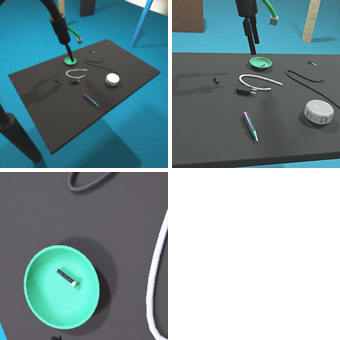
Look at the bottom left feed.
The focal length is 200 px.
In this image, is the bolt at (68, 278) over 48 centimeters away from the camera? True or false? false
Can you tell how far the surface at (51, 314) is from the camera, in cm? approximately 22.4 centimeters
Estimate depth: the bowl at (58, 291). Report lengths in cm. approximately 22.7 centimeters
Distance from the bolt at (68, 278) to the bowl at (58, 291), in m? approximately 0.022 meters
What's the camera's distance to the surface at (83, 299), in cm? approximately 21.7 centimeters
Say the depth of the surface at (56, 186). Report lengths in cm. approximately 23.5 centimeters
